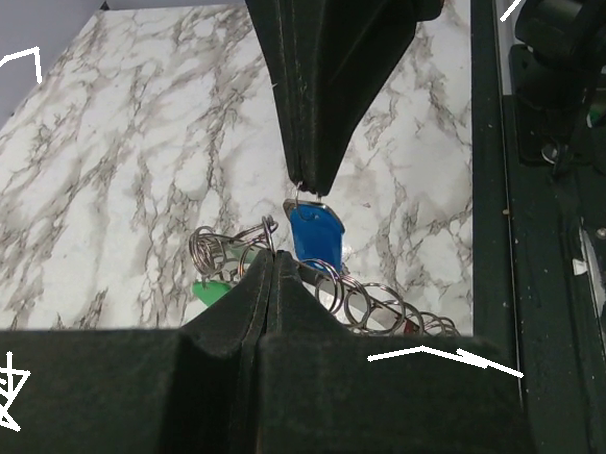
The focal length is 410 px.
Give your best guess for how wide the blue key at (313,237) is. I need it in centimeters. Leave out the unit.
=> 2.0
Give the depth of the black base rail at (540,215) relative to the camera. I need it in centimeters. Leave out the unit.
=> 40.6
